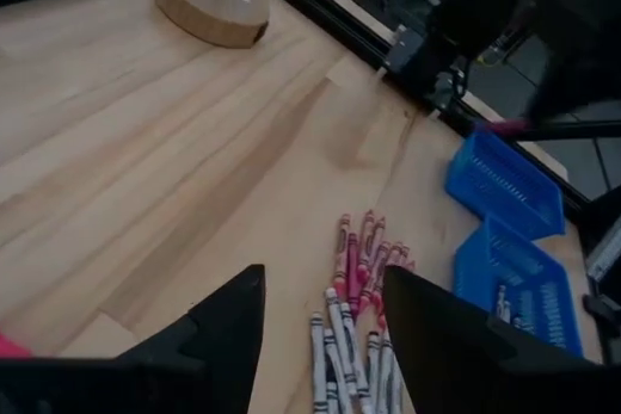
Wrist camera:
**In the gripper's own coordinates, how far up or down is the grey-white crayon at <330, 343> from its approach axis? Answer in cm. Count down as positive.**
13.8

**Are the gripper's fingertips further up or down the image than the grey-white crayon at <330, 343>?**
up

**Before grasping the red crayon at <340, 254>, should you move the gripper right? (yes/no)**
yes

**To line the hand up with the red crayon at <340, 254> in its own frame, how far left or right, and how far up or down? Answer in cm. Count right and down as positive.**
[3.4, 9.7]

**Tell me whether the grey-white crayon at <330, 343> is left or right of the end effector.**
right

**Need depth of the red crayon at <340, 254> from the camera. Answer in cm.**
35.3

